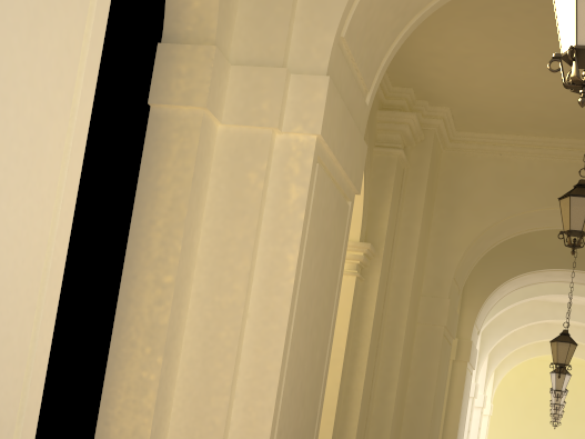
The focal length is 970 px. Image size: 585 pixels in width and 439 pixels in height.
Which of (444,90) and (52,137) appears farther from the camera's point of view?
(444,90)

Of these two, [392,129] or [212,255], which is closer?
[212,255]

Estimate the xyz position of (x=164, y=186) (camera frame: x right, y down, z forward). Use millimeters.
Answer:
(-868, -215, 6761)

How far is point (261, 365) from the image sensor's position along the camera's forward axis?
6671 mm

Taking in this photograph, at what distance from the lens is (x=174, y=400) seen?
666 cm

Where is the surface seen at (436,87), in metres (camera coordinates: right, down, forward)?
(2.01, -1.80, 13.91)

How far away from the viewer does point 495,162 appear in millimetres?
15389

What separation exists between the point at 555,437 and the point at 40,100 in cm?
3867

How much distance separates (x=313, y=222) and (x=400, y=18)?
6.83 ft

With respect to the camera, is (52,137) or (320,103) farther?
(320,103)

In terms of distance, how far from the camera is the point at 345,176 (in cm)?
785

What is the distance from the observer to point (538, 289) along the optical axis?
24290 mm

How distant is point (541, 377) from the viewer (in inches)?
1573

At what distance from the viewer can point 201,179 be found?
6.88 meters

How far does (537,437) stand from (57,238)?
3839 cm

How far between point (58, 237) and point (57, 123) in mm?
411

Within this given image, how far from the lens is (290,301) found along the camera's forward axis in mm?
6738

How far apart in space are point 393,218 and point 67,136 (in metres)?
10.6

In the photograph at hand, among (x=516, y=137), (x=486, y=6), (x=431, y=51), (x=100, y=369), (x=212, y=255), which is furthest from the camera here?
(x=516, y=137)

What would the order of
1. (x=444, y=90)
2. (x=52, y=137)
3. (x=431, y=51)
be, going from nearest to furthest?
(x=52, y=137) < (x=431, y=51) < (x=444, y=90)

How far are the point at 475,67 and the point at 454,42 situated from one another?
28.8 inches

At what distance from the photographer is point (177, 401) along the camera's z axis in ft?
21.8

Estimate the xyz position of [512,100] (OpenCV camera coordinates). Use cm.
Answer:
(307, -162, 1392)
